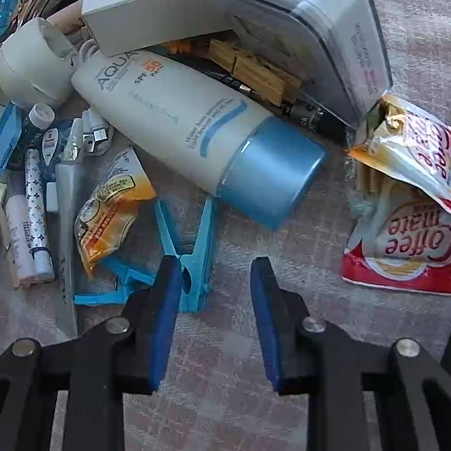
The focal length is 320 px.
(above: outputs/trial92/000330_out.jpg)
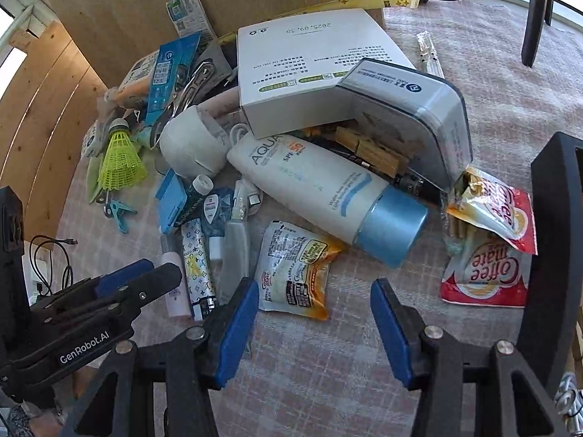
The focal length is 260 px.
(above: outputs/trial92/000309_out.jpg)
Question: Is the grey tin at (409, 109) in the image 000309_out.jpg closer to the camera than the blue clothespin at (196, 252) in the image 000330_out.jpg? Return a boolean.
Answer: True

